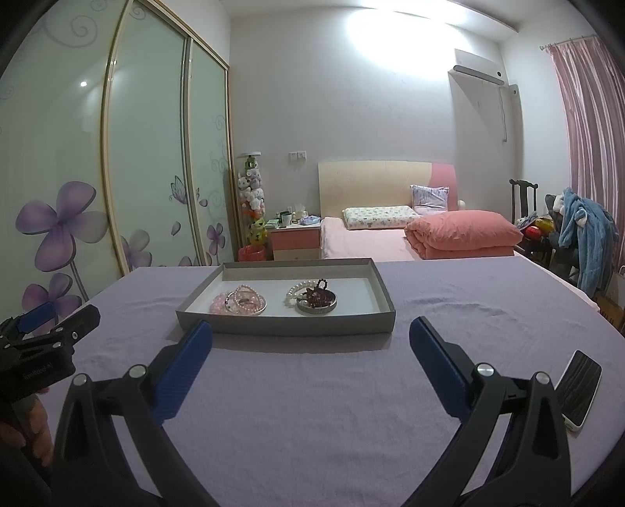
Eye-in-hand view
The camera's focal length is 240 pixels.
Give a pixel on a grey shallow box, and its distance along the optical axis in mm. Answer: [285, 324], 310 mm
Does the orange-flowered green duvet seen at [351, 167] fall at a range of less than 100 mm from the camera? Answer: Not found.
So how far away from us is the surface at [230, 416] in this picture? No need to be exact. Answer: 192 mm.
